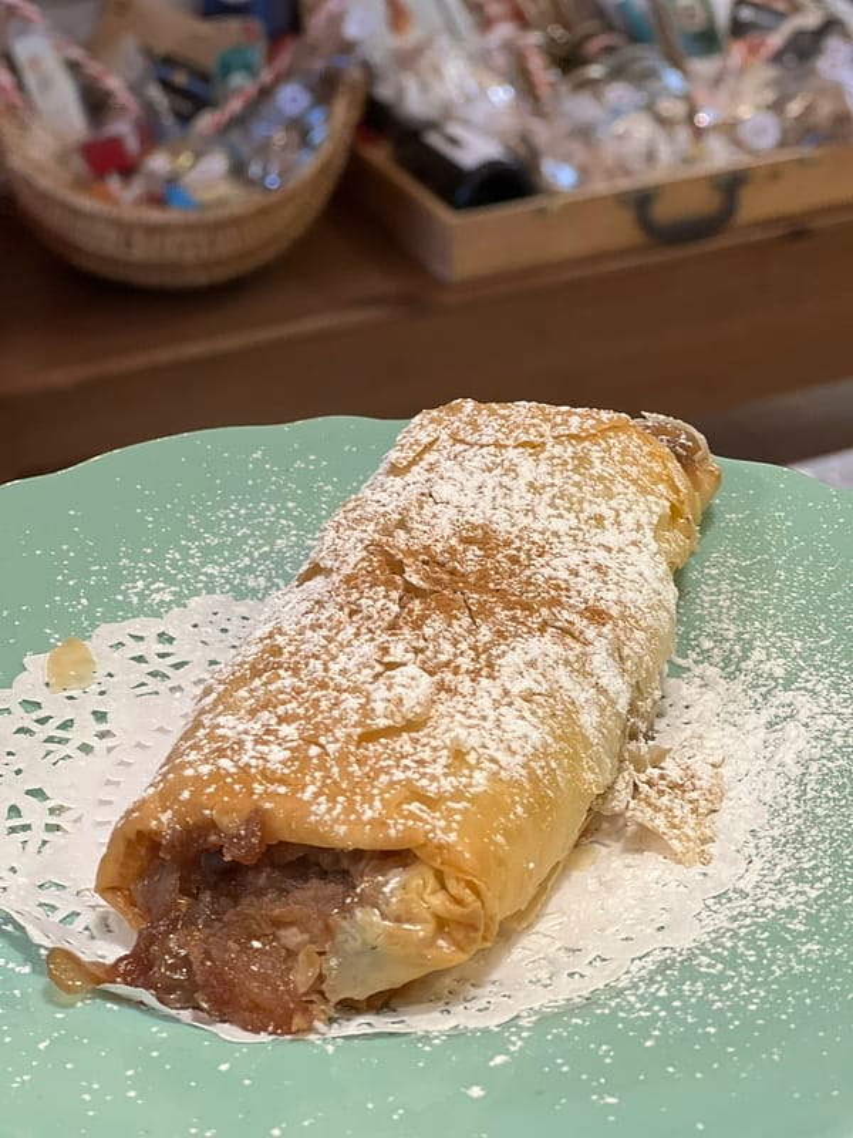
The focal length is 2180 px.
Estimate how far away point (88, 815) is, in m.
0.393
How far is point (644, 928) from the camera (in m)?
0.368
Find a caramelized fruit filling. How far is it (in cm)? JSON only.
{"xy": [242, 929], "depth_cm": 35.7}
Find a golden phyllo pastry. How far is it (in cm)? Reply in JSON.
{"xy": [412, 717], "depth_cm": 37.1}
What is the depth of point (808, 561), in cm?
46.6
